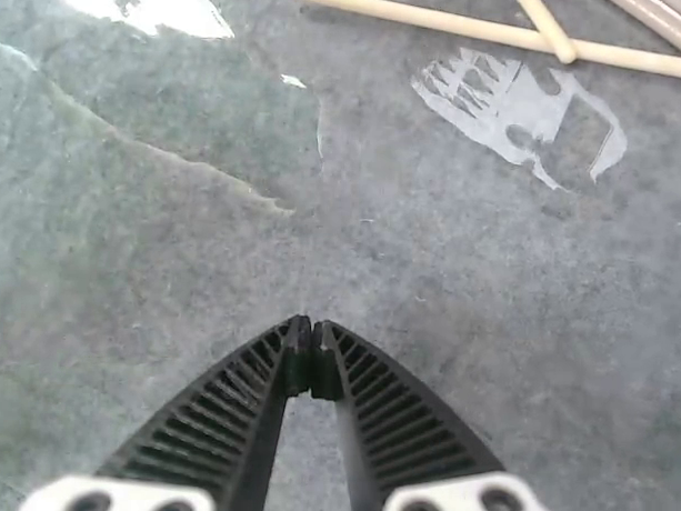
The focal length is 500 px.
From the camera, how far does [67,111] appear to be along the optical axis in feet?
0.61

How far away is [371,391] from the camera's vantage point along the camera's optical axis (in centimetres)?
10.5

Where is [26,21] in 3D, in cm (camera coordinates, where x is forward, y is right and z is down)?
(19.7, -12.5, -9.3)

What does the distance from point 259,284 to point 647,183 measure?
12.7 cm

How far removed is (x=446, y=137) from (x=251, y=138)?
0.07 metres

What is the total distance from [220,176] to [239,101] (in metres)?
0.03

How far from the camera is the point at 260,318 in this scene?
0.17m

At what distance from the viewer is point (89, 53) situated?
0.625 feet

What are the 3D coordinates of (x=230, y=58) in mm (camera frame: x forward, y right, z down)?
(183, -40, -72)

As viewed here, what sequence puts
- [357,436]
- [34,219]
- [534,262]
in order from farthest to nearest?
[34,219] → [534,262] → [357,436]

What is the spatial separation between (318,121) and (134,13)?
3.38 inches

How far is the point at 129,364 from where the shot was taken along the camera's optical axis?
0.553 ft

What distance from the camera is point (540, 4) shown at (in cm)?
17.0

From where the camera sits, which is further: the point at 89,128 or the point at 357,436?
the point at 89,128

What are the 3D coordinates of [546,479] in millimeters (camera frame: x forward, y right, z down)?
(148, 59, 64)

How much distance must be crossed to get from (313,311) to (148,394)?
0.199 feet

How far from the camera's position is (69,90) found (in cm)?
18.9

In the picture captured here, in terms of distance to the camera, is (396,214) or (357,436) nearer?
(357,436)

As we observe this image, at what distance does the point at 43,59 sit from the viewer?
193mm

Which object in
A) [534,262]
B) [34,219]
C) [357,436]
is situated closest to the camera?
[357,436]

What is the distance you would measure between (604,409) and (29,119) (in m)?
0.22

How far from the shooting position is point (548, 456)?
14.9 cm

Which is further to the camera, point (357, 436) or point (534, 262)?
point (534, 262)
